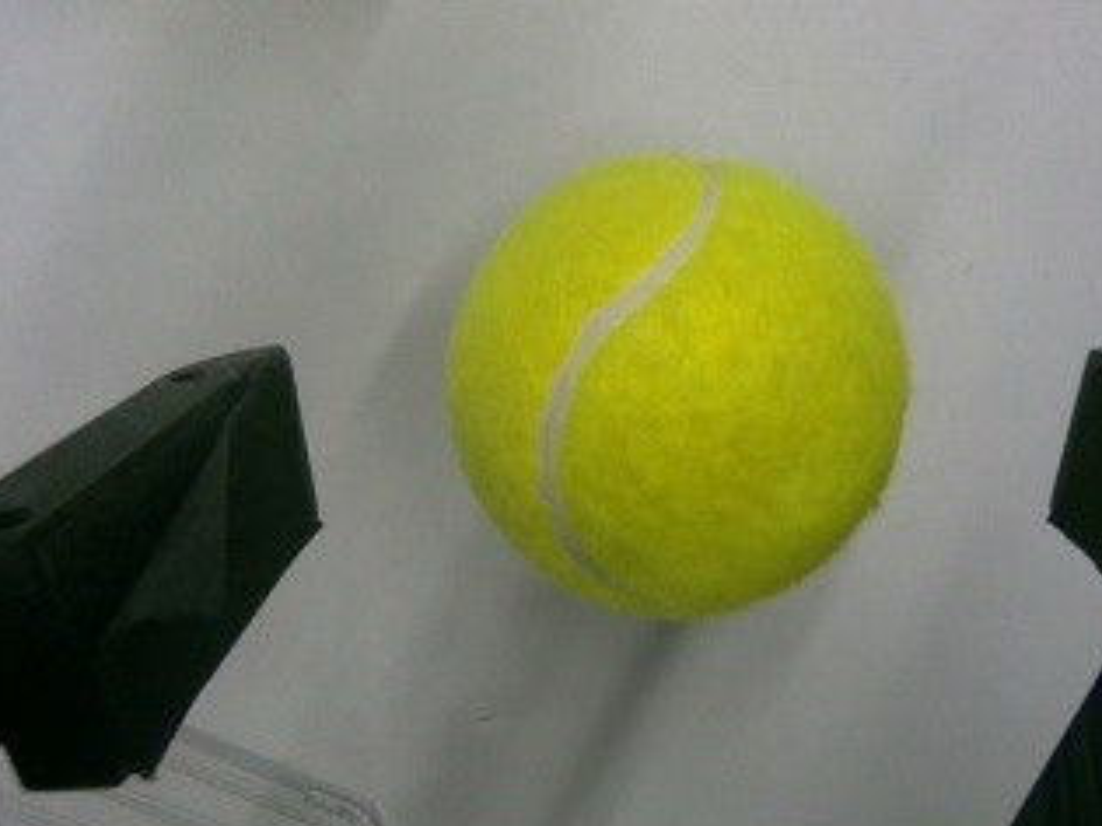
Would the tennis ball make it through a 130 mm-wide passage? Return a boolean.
true
